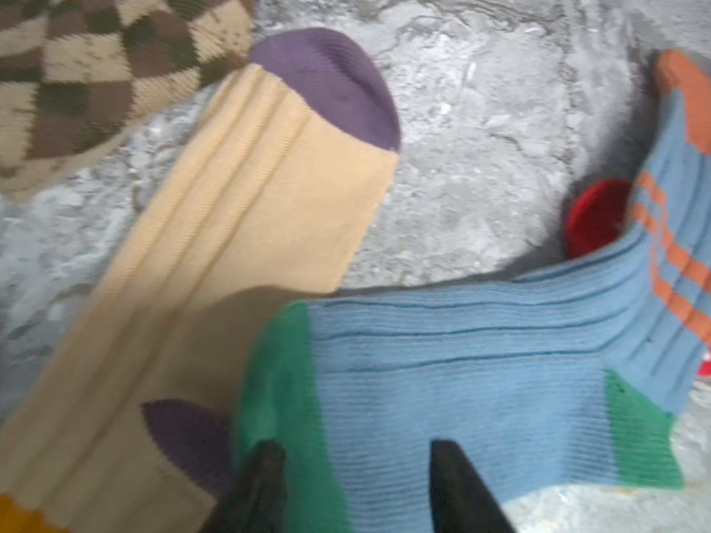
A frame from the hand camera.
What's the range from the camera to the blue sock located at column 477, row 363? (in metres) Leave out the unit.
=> 0.16
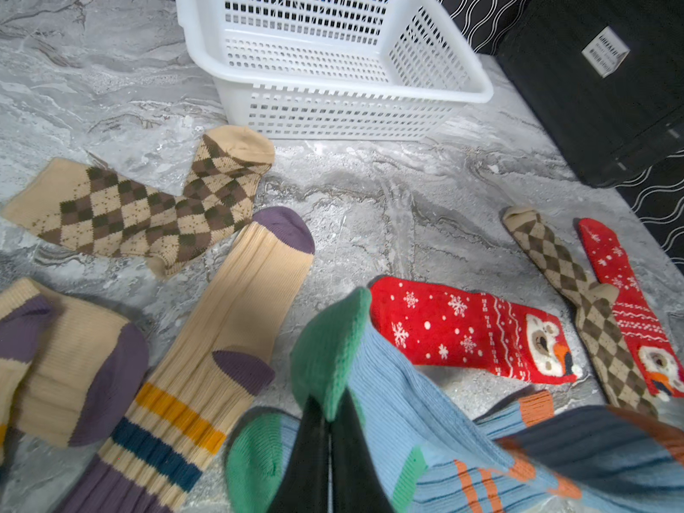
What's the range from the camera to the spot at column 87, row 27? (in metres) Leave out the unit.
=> 0.32
